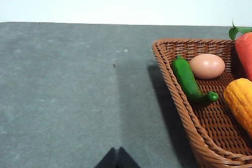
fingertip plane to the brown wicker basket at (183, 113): 123 mm
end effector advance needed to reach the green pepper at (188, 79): 243 mm
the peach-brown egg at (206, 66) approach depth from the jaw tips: 283 mm
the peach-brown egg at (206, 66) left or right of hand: right
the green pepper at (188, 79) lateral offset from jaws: 108 mm right
